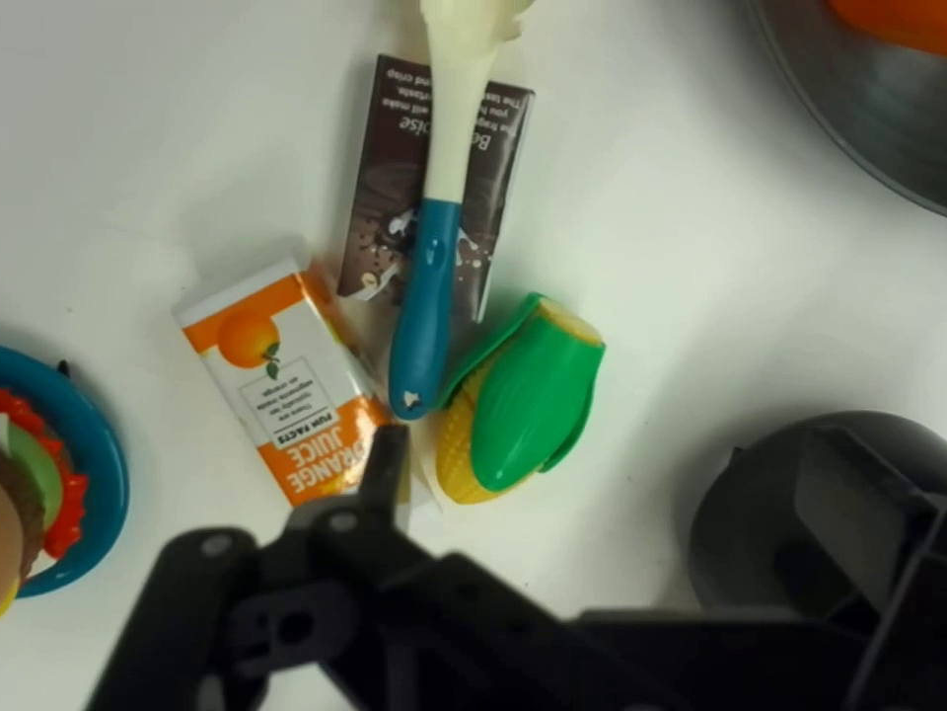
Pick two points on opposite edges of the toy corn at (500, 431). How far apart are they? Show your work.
True span ≈ 7.2 cm
Opposite edges: (453, 501), (578, 317)
Apparent span = sqrt((578 - 453)^2 + (501 - 317)^2) = 222 px
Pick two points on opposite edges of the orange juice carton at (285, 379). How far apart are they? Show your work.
True span ≈ 3.8 cm
Opposite edges: (234, 412), (344, 342)
Apparent span = sqrt((344 - 234)^2 + (412 - 342)^2) = 130 px
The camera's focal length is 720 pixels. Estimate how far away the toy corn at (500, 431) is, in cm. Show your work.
Distance = focal length * true span / apparent span = 720 * 7.2 / 222 = 23.4 cm
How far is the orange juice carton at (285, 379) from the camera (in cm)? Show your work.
Distance = focal length * true span / apparent span = 720 * 3.8 / 130 = 21.0 cm
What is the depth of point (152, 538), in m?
0.270
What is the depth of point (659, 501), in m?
0.289
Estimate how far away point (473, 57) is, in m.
0.205
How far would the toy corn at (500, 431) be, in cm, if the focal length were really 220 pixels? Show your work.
Distance = focal length * true span / apparent span = 220 * 7.2 / 222 = 7.1 cm
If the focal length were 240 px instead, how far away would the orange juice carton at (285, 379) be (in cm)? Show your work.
Distance = focal length * true span / apparent span = 240 * 3.8 / 130 = 7.0 cm
